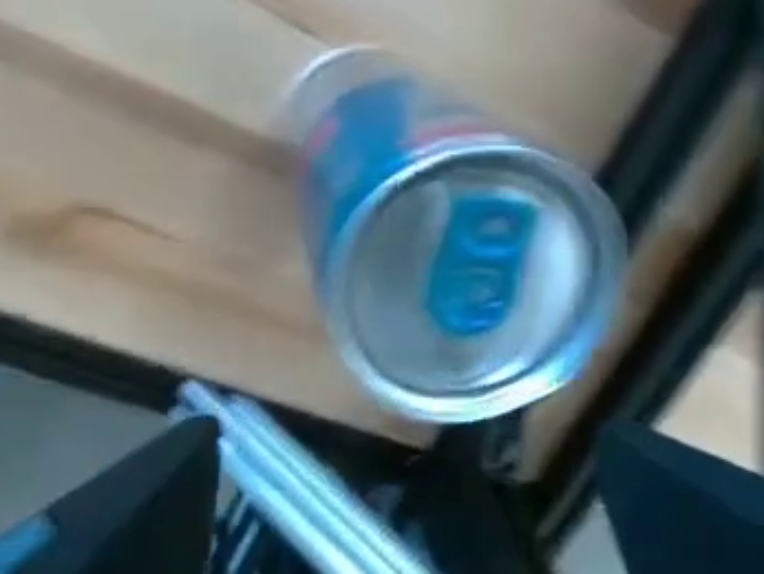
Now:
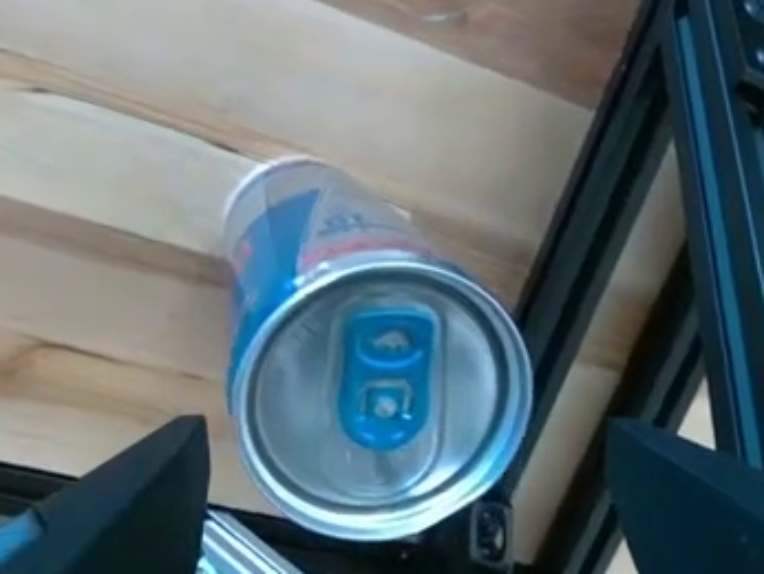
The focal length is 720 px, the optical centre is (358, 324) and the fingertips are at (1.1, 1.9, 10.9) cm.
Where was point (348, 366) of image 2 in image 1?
[446, 248]
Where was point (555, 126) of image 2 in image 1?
[626, 48]
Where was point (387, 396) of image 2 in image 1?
[479, 282]
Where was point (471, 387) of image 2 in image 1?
[559, 283]
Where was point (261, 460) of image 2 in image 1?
[351, 333]
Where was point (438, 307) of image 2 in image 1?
[543, 199]
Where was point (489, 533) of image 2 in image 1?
[500, 448]
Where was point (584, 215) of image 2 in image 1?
[647, 141]
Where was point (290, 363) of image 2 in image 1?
[389, 238]
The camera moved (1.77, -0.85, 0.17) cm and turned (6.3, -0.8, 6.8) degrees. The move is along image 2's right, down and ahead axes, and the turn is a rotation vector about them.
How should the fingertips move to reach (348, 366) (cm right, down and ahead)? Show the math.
Match in image 1: (446, 248)
Lens distortion: small
Without the rotation = (446, 248) rotated by (-6.3, 0.8, -6.8) degrees = (451, 317)
Shift in x = 451 - 348 = 103 px
Pixels from centre = 451 - 358 = 93 px
Depth = (focal length * move right - pixels from centre * move ahead) / shift = (720 * 1.77 - 93 * 0.17) / 103 = (1274.4 - 15.81) / 103 = 1258.59 / 103 = 12.2 cm
Right of the camera = (x - centre x) * depth / focal length = (348 - 358) * 12.2 / 720 = -0.2 cm
Down from the camera = (y - centre y) * depth / focal length = (366 - 324) * 12.2 / 720 = 0.7 cm
Offset = (right, down, depth) - fingertips = (-0.2, 0.7, 12.2) - (1.1, 1.9, 10.9) = (-1.3, -1.2, 1.3) cm
Between the fingers? no
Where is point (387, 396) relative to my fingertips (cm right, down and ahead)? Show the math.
Match in image 1: (479, 282)
Lens distortion: small
Without the rotation = (479, 282) rotated by (-6.3, 0.8, -6.8) degrees = (488, 346)
Shift in x = 488 - 387 = 101 px
Pixels from centre = 488 - 358 = 130 px
Depth = (focal length * move right - pixels from centre * move ahead) / shift = (720 * 1.77 - 130 * 0.17) / 101 = (1274.4 - 22.1) / 101 = 1252.3 / 101 = 12.4 cm
Right of the camera = (x - centre x) * depth / focal length = (387 - 358) * 12.4 / 720 = 0.5 cm
Down from the camera = (y - centre y) * depth / focal length = (396 - 324) * 12.4 / 720 = 1.2 cm
Offset = (right, down, depth) - fingertips = (0.5, 1.2, 12.4) - (1.1, 1.9, 10.9) = (-0.6, -0.7, 1.5) cm
Between the fingers? no
